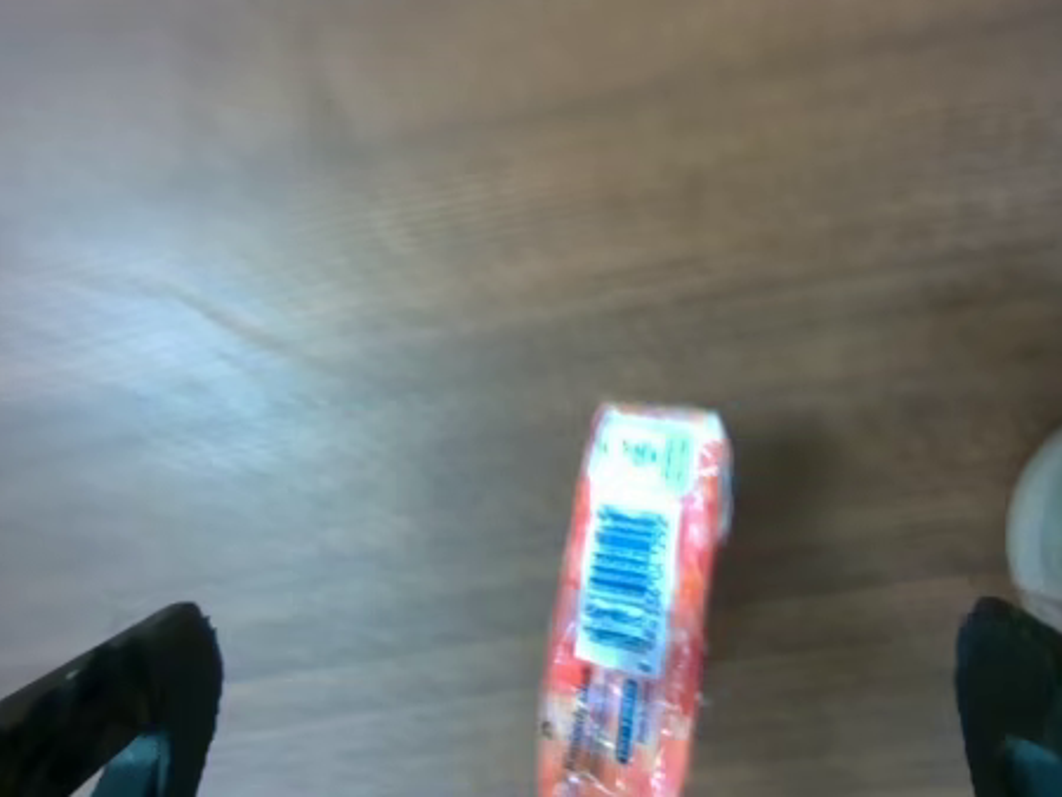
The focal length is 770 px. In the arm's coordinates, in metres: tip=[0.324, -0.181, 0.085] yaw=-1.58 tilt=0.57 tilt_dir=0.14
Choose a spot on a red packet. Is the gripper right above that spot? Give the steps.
Red packet: at (650, 524)
Going straight down, the gripper lands at: (607, 589)
Offset right in the picture ≈ 0.008 m
Offset up in the picture ≈ 0.012 m
Picture right, in the arm's axes = (cos(yaw), sin(yaw)) = (cos(-1.58), sin(-1.58)) = (-0.009, -1.000)
Picture up, in the arm's axes = (-sin(yaw), cos(yaw)) = (1.000, -0.009)
Move = offset right × picture right + offset up × picture up = 0.008 × (-0.009, -1.000) + 0.012 × (1.000, -0.009) = (0.012, -0.008) m
Goal = tip + move = (0.324, -0.181) + (0.012, -0.008) = (0.336, -0.189) m
Length of the move = √(0.012² + (-0.008)²) = 0.014 m
Lined up (within 0.02 m)? 0.014 < 0.02, so yes
